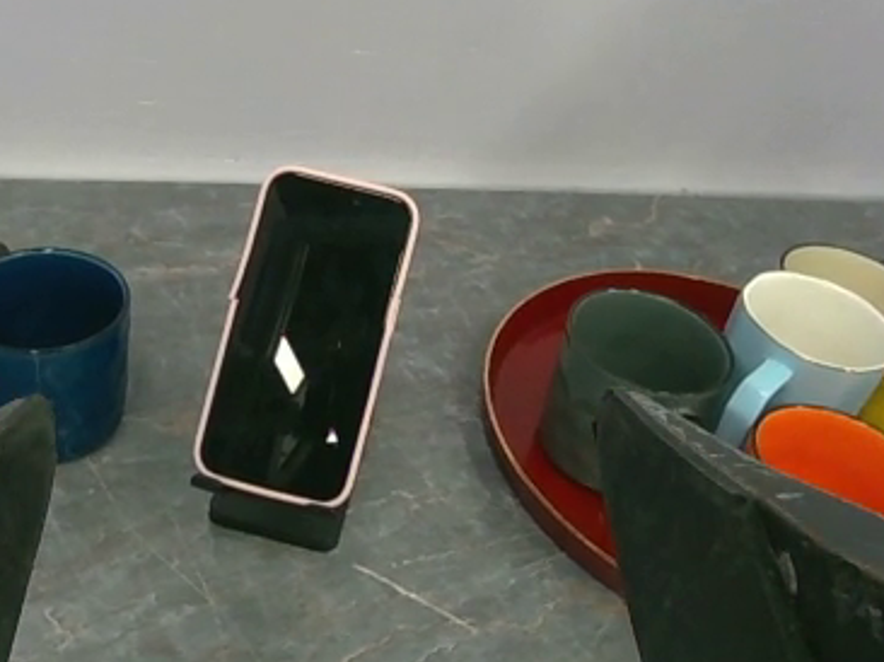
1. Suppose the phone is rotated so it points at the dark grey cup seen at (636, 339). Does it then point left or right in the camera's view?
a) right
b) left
a
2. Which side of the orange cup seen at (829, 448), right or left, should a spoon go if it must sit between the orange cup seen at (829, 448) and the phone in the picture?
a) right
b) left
b
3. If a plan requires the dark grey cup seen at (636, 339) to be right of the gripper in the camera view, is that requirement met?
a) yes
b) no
a
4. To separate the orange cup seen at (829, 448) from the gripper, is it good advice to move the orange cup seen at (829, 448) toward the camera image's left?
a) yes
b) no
b
